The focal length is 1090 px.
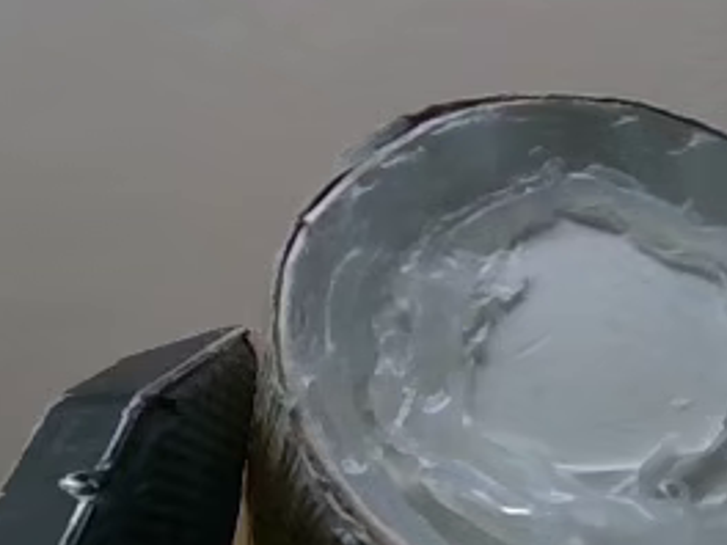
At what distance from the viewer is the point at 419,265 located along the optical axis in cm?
8.9

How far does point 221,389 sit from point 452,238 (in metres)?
0.023

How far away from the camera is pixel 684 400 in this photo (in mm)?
82

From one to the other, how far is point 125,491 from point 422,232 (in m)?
0.031

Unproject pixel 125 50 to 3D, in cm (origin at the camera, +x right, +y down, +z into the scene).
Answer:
(-4.5, -4.3, 21.3)

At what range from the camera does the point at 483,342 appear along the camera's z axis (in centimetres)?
8.5

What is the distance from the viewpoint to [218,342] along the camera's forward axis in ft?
0.321

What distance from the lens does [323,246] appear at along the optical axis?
88mm

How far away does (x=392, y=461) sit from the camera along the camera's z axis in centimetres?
7.9

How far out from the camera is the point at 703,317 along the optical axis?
86mm

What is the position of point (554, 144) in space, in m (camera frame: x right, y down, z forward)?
(0.017, -0.011, 0.095)

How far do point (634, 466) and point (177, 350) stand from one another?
1.60 inches

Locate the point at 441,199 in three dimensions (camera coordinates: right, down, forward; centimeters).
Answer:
(0.7, -0.6, 9.2)

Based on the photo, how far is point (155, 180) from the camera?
190 millimetres

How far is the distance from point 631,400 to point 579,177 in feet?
0.071

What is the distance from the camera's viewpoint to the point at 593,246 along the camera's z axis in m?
0.090
